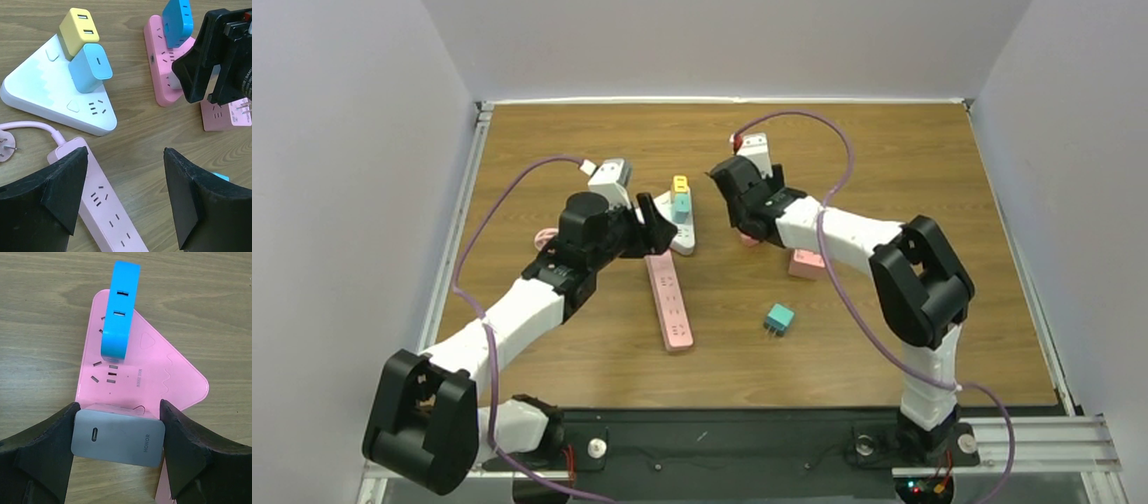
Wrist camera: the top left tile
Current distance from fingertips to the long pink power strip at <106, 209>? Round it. ~5 in.
